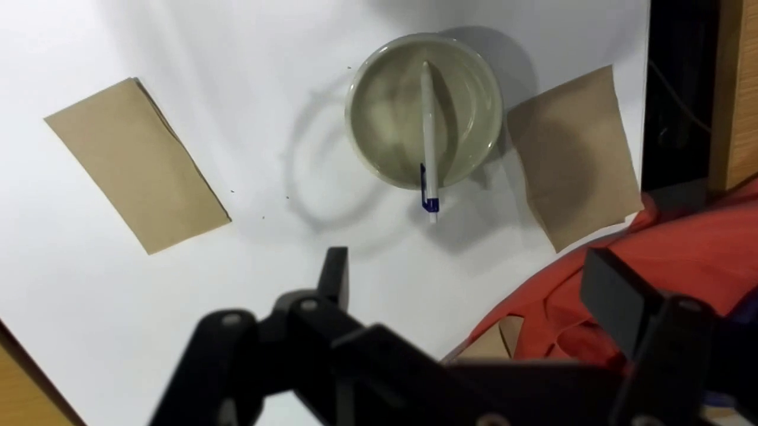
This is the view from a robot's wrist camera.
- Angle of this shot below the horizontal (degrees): 63
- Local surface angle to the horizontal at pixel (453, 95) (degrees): 11
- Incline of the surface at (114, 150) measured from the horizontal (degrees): 1
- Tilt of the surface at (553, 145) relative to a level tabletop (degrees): 3
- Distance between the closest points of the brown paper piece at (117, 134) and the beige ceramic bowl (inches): 7
